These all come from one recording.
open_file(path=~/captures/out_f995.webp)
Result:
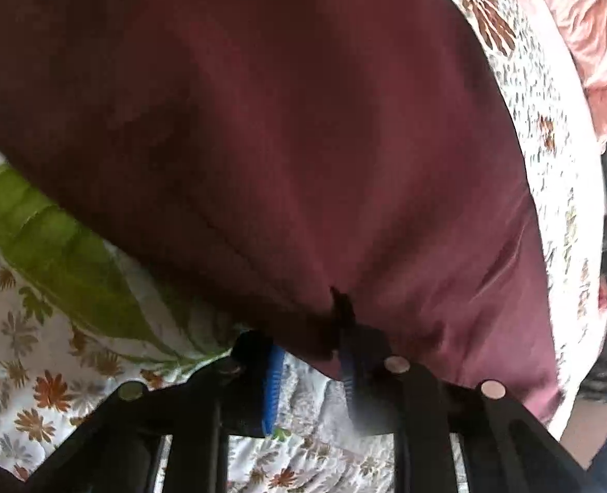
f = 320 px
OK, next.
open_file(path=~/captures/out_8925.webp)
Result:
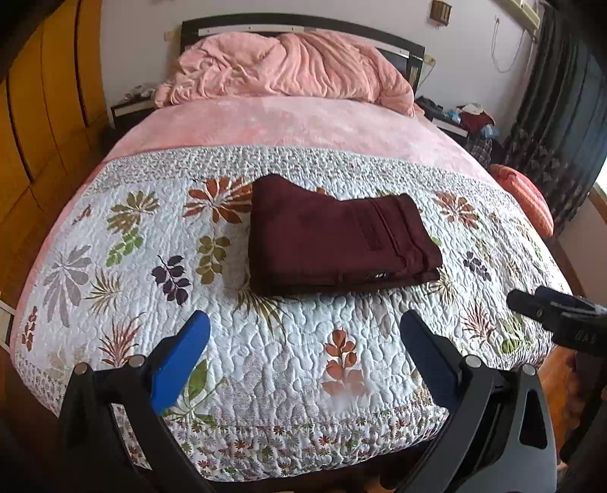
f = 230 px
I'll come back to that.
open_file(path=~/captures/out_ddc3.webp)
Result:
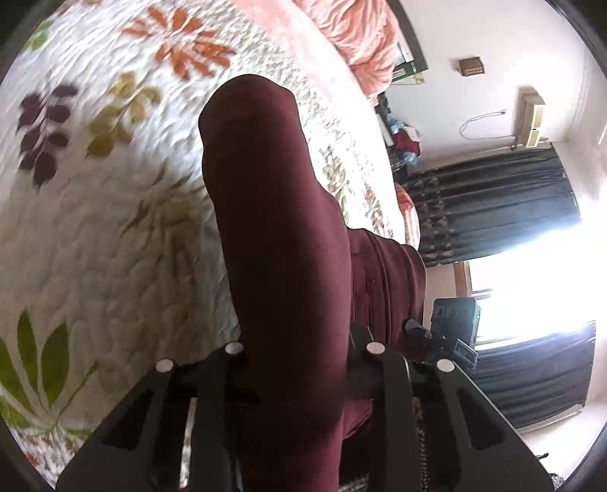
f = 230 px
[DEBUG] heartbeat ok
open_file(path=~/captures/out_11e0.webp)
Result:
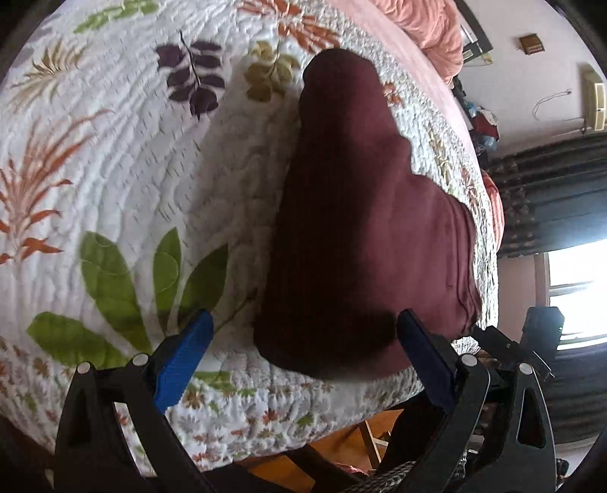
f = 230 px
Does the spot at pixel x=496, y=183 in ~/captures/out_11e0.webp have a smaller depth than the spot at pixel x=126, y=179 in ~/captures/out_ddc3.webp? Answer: Nope.
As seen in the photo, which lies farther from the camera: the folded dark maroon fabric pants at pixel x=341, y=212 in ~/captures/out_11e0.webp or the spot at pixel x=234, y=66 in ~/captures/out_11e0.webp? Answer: The spot at pixel x=234, y=66 in ~/captures/out_11e0.webp.
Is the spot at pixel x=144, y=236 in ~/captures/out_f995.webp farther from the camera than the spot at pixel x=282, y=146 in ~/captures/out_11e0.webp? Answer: Nope.
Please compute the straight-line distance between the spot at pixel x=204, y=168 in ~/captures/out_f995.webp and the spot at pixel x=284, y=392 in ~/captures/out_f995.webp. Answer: 0.085 meters.
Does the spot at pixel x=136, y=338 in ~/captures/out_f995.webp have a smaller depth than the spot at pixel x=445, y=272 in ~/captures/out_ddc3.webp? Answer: Yep.
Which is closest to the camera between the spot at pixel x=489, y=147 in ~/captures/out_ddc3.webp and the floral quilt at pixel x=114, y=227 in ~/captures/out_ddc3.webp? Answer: The floral quilt at pixel x=114, y=227 in ~/captures/out_ddc3.webp.
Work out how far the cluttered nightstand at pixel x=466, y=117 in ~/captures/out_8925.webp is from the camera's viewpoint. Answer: 1.483 meters.
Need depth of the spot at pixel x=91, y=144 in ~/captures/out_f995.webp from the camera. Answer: 0.069 meters.
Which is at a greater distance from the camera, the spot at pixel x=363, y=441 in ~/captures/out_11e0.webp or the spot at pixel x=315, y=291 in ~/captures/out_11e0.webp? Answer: The spot at pixel x=363, y=441 in ~/captures/out_11e0.webp.
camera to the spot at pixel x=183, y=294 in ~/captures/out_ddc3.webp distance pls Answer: 0.151 meters.
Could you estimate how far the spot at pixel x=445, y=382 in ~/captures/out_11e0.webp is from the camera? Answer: 0.061 meters.
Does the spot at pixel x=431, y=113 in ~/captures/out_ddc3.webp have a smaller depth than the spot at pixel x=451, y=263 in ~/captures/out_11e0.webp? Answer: Nope.
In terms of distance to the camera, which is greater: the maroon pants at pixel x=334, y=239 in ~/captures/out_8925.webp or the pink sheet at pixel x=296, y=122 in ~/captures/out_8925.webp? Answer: The pink sheet.
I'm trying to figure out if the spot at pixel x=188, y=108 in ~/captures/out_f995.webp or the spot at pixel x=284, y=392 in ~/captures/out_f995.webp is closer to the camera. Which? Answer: The spot at pixel x=188, y=108 in ~/captures/out_f995.webp.
